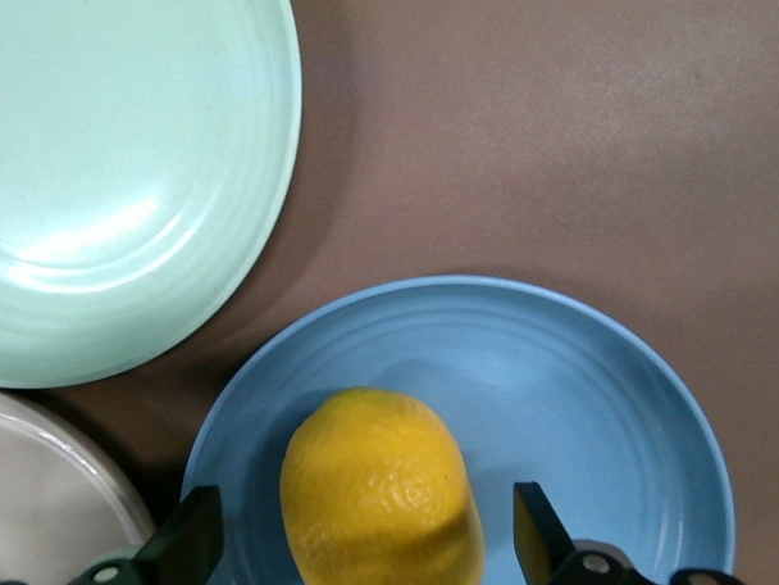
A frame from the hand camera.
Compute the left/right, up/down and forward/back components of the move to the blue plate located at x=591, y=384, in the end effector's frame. right: 7.8 centimeters, up: 3.2 centimeters, forward: 1.5 centimeters
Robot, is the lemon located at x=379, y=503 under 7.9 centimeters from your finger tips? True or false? true
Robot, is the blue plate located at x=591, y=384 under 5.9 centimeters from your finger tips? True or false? false
